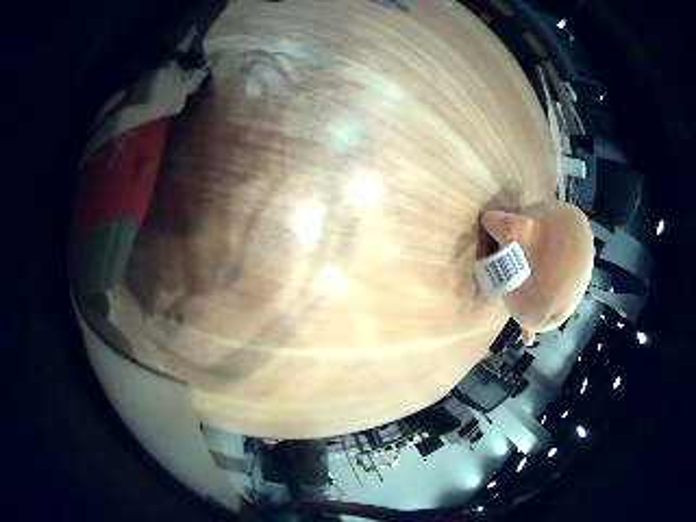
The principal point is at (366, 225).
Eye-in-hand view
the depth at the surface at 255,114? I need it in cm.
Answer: Roughly 4.9 centimetres.
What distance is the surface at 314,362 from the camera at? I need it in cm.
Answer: Roughly 9.7 centimetres.
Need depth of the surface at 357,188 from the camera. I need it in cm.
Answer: Roughly 7.4 centimetres.
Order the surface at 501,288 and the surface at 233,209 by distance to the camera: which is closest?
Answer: The surface at 233,209.
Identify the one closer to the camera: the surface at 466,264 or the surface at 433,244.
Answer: The surface at 433,244.
